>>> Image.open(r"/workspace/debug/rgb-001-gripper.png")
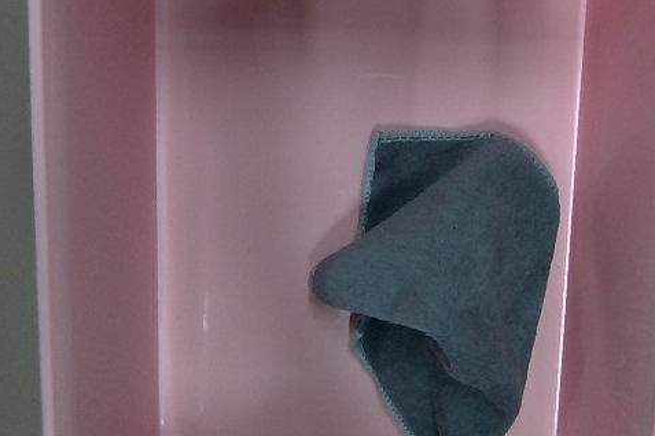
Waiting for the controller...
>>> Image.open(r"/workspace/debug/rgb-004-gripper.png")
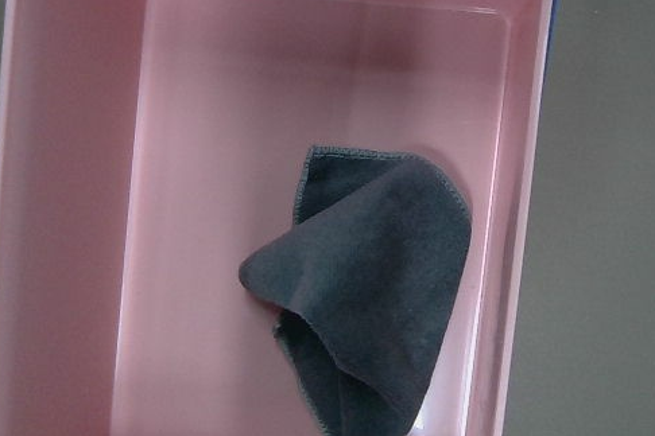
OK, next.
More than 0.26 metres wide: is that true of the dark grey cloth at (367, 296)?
No.
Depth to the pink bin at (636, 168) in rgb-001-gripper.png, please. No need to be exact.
About 0.29 metres.
